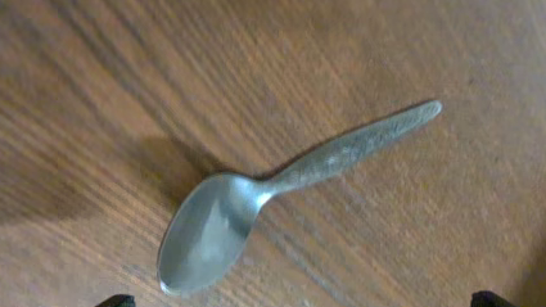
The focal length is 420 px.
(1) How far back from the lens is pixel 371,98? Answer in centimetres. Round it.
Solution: Depth: 16cm.
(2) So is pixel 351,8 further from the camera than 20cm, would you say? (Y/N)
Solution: N
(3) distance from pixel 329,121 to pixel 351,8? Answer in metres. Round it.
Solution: Somewhere around 0.04m.
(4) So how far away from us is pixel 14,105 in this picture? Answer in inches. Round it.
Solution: Pixel 14,105 sits about 4in away.
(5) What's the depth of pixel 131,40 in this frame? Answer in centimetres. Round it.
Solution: Around 12cm.
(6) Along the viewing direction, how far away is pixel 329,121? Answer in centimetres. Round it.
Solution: Approximately 15cm.
